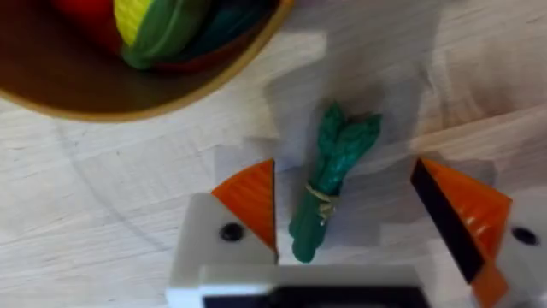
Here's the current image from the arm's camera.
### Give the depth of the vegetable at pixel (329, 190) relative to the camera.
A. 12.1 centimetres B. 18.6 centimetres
B

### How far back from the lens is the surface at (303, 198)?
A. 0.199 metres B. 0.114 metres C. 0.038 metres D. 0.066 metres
A

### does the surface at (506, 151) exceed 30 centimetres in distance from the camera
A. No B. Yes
A

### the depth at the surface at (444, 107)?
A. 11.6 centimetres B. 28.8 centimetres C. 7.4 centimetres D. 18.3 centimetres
D

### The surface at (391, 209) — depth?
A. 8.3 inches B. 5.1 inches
A

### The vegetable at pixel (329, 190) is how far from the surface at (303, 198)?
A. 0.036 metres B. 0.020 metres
B

